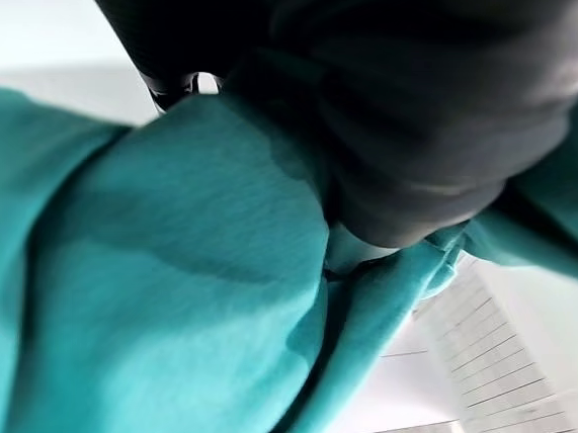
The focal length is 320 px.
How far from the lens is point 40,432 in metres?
0.060

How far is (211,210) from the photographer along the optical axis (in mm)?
71

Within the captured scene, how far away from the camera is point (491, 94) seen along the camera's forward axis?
54 millimetres

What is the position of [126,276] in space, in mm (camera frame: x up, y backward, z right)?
(-13, -66, -34)

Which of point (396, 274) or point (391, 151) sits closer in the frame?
point (391, 151)

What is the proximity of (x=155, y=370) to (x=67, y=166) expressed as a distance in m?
0.046

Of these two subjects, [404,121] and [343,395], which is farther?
[343,395]

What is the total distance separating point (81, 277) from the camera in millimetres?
61

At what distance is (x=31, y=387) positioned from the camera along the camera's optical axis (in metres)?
0.060

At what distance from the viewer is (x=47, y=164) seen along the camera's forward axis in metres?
0.062

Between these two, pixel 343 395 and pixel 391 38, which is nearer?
pixel 391 38

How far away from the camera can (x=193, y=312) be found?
6.9 centimetres

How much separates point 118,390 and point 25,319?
0.074 feet

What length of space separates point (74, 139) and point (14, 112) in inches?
0.47

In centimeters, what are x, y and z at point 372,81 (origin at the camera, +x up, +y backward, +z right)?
(2.6, -6.1, 1.6)

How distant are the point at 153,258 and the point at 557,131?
8.6cm

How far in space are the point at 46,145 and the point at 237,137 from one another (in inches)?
1.50

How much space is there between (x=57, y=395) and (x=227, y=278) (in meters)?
0.039

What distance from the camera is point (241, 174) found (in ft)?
0.241

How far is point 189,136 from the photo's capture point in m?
0.073

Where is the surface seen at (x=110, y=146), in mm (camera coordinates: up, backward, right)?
(15, -70, -39)
